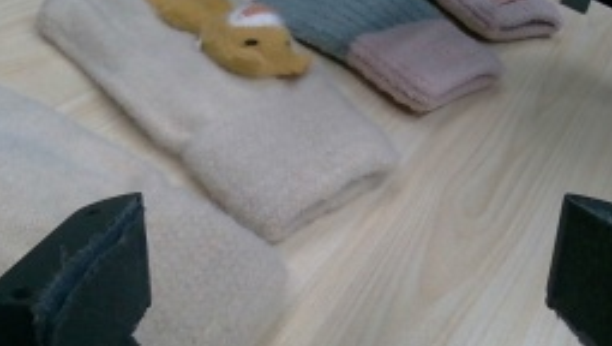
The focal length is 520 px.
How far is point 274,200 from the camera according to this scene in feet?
0.592

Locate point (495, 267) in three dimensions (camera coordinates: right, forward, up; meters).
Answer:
(0.074, 0.202, -0.037)

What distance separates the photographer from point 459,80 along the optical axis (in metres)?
0.256

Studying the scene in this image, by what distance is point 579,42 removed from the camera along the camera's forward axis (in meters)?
0.359

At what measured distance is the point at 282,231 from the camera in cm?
18.3

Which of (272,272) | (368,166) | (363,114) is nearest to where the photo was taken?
(272,272)

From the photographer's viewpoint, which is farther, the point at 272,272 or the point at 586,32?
the point at 586,32

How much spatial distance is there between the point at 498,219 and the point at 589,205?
0.138 meters

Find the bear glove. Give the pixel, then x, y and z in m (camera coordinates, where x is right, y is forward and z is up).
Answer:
(217,97), at (-0.036, 0.211, 0.030)

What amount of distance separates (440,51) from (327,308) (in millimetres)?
157

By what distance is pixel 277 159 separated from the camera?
0.193 m

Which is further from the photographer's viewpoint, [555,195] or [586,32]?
[586,32]

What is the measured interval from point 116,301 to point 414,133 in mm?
190

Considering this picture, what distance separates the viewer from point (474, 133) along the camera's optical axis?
260mm

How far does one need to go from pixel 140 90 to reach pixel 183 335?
0.378 ft

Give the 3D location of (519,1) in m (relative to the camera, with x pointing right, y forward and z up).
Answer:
(0.138, 0.339, 0.111)

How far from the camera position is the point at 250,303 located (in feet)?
0.510

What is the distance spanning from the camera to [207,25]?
0.234 metres
